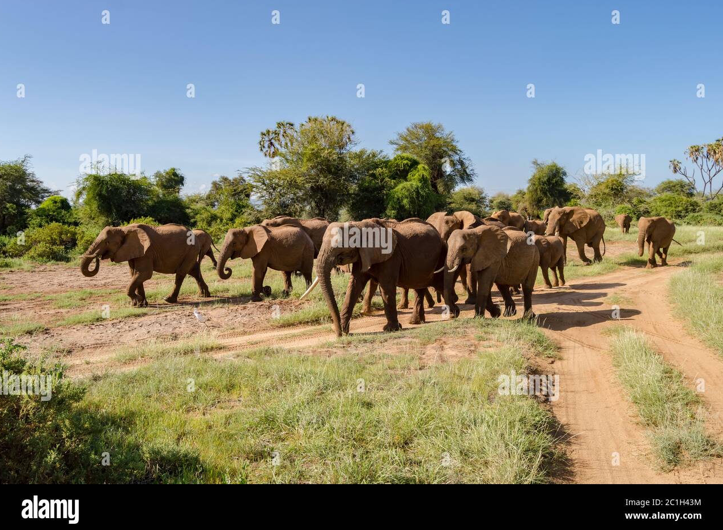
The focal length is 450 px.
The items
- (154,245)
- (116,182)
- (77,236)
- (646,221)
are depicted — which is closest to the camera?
(154,245)

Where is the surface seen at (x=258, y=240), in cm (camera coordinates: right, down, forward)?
(-343, -82, 1491)

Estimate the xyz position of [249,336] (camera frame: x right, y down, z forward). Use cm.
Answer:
(-271, 174, 1089)

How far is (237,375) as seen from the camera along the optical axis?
7035 mm

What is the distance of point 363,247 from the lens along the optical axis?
990 cm

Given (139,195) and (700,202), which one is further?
(700,202)

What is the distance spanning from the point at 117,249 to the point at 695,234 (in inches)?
1274

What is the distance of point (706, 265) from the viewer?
16.9 meters

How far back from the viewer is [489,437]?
4.80 meters

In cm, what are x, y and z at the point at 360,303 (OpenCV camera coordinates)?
(-4, 118, 1372)

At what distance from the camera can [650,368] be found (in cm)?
693

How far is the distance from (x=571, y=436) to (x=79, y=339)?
405 inches

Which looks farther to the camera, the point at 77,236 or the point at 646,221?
the point at 77,236

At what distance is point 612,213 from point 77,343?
4698 cm

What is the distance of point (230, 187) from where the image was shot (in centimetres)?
4225

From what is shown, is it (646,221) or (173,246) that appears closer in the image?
(173,246)

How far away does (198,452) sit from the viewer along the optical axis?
468 centimetres

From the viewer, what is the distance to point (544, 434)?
5.14 metres

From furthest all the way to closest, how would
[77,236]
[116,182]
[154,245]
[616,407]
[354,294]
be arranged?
[116,182]
[77,236]
[154,245]
[354,294]
[616,407]

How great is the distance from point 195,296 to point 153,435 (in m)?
11.5

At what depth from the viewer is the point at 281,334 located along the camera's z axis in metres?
10.9

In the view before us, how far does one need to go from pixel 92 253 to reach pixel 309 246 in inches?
263

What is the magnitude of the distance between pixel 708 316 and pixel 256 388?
375 inches
